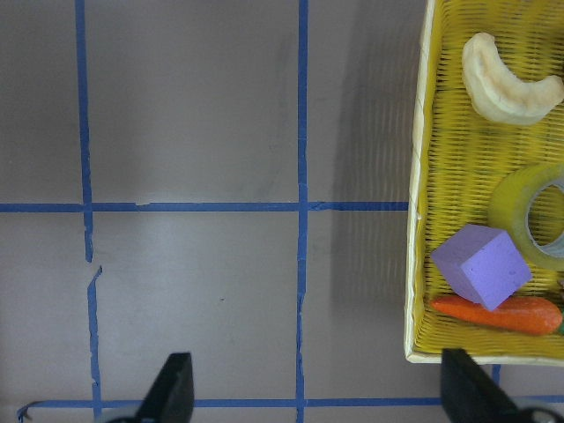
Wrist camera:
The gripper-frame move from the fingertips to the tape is 8.8 in to the right, 1.8 in up and 10.7 in forward.
